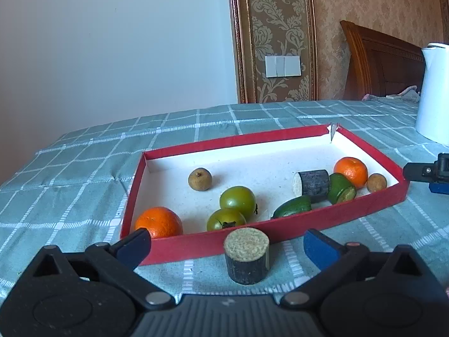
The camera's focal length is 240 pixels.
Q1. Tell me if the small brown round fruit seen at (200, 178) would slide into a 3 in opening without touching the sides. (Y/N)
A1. Y.

